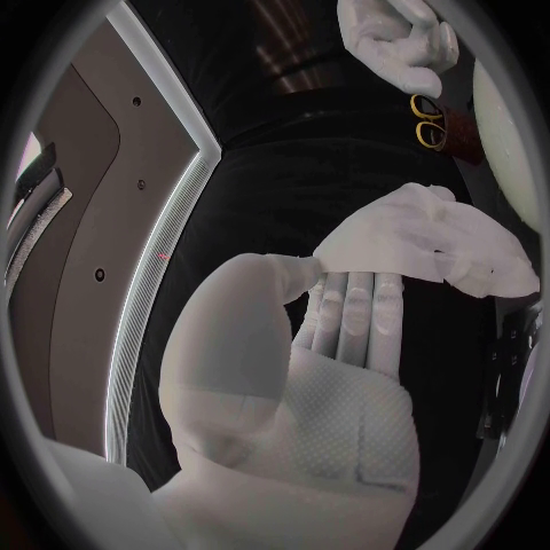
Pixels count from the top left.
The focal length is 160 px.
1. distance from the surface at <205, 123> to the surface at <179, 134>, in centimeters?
29.7 cm
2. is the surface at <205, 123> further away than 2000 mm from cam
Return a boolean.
false
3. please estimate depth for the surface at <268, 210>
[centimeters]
84.3 cm
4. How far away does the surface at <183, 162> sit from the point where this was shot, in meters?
1.083 m
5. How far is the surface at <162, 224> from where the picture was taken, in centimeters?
105.0 cm
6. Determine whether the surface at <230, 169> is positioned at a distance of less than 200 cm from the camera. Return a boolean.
true
